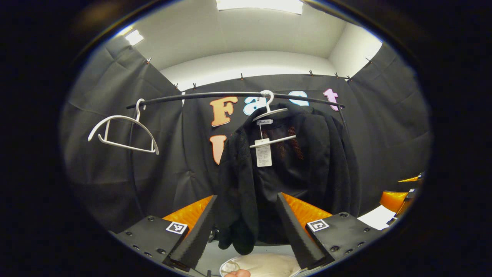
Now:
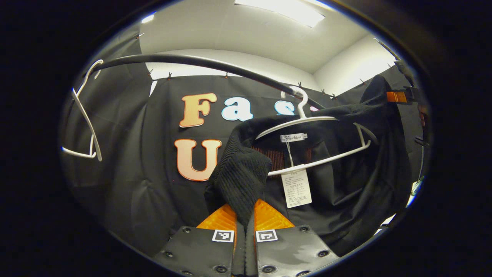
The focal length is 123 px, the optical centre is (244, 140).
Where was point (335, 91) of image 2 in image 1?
[349, 73]
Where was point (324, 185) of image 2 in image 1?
[284, 155]
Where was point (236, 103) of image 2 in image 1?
[254, 100]
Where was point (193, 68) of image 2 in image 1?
[212, 75]
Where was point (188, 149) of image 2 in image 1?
[220, 143]
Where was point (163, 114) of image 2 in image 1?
[197, 118]
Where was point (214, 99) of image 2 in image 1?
[235, 100]
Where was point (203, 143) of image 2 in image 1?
hidden
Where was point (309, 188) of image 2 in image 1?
[274, 157]
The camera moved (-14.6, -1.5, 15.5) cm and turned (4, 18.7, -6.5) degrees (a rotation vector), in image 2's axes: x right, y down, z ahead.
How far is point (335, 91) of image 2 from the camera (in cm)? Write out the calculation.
Same point in image 1: (349, 73)
Lens distortion: too large to triangulate
Estimated depth ≈ 133.3 cm
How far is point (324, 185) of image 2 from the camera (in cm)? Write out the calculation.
Same point in image 1: (284, 155)
Lens distortion: too large to triangulate
Estimated depth ≈ 16.7 cm
